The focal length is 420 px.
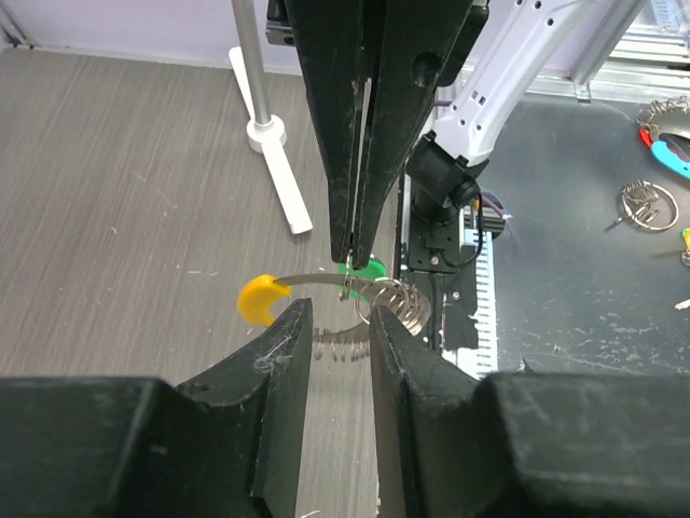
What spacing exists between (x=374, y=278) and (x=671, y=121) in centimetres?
75.2

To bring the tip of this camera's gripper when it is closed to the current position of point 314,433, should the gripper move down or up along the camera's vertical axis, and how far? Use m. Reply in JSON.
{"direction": "down", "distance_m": 0.181}

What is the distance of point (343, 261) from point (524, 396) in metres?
0.129

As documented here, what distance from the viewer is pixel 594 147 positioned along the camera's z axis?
2.185 feet

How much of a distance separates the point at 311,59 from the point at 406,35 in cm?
2.6

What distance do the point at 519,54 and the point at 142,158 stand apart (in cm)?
53.1

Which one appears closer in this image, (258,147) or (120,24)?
(258,147)

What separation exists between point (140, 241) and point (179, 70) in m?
0.326

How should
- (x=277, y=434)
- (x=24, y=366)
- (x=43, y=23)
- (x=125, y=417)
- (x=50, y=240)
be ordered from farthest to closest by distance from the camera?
1. (x=43, y=23)
2. (x=50, y=240)
3. (x=24, y=366)
4. (x=277, y=434)
5. (x=125, y=417)

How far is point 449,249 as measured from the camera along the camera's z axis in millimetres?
575

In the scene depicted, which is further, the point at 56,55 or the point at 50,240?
the point at 56,55

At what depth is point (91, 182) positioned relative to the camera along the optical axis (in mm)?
615

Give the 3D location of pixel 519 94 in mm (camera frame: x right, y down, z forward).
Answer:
(175, -167, 422)

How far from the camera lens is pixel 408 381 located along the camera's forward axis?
7.8 centimetres

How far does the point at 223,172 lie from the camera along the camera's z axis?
629 millimetres

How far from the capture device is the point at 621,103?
70.7 cm

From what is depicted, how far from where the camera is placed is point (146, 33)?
71.9 cm

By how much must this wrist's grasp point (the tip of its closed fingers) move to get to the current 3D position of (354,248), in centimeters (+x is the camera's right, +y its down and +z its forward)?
(0.6, -2.1, 0.8)

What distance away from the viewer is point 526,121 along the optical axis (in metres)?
0.685

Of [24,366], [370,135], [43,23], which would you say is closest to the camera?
[370,135]

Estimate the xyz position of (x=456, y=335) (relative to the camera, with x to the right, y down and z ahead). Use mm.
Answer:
(141, 94, 534)

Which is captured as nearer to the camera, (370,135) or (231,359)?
(231,359)

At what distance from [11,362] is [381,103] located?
0.592m

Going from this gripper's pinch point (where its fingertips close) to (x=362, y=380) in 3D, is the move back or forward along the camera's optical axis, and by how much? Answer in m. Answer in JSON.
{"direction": "forward", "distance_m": 0.360}

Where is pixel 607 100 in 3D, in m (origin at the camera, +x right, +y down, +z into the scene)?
(0.446, -0.271, 0.709)

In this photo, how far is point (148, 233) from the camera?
0.583 metres

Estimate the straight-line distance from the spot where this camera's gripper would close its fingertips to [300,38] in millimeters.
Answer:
86
